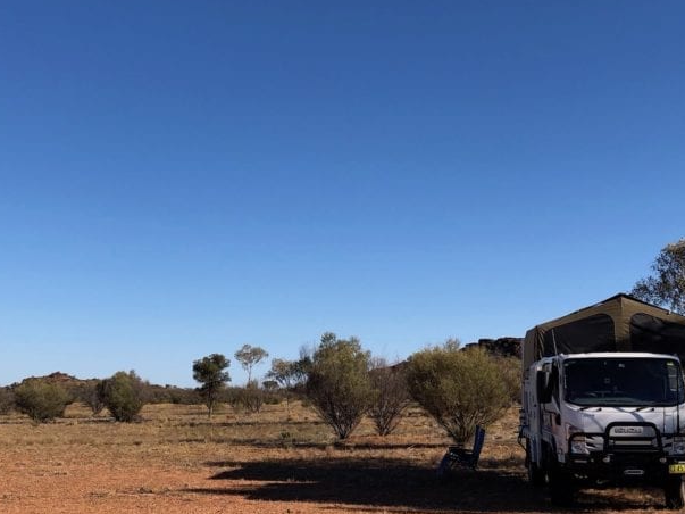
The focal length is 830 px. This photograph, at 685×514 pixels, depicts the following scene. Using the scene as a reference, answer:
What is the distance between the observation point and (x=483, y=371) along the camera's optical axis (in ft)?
91.1

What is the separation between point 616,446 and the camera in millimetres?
13309

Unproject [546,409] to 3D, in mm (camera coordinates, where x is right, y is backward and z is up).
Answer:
(3619, -14871, -2705)

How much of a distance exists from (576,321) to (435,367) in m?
12.4

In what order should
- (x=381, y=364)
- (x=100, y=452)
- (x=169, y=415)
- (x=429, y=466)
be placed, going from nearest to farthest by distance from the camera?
(x=429, y=466) < (x=100, y=452) < (x=381, y=364) < (x=169, y=415)

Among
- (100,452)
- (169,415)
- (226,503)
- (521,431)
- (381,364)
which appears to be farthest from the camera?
(169,415)

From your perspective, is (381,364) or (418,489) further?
(381,364)

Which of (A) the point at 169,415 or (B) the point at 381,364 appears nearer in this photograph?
(B) the point at 381,364

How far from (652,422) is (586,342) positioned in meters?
3.07

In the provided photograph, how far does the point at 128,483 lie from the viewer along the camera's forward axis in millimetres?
18721

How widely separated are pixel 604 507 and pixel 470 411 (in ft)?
43.5

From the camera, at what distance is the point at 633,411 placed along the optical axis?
13.4 m

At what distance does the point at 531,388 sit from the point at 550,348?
1009 mm

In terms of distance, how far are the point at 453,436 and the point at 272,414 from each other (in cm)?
3276

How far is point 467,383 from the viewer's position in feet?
89.5

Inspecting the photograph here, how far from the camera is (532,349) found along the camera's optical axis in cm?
1827

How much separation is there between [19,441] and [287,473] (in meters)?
15.5

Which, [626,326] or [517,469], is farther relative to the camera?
[517,469]

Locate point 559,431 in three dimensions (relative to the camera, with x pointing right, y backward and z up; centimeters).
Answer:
(354, -1373, -285)

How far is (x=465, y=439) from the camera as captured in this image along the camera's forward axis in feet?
92.1

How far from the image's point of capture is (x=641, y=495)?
52.6 feet

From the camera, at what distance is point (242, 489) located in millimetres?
17426

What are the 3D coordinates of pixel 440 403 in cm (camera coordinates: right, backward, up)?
(323, -2777, -483)
